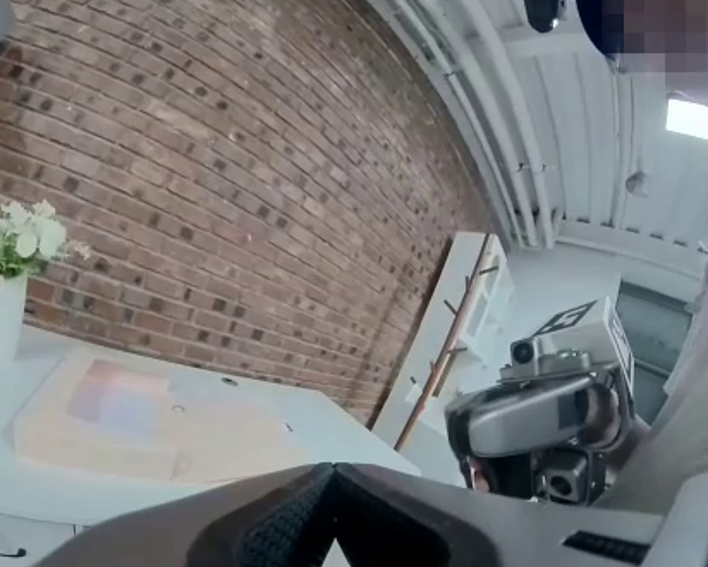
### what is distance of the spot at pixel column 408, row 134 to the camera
132.9 cm.

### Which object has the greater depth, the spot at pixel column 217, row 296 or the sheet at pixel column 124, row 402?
The spot at pixel column 217, row 296.

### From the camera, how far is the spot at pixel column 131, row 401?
40.3 cm.

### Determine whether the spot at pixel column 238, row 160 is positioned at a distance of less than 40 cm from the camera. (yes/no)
No.

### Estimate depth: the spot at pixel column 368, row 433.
84.1 cm.

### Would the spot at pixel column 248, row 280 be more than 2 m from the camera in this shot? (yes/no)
No.

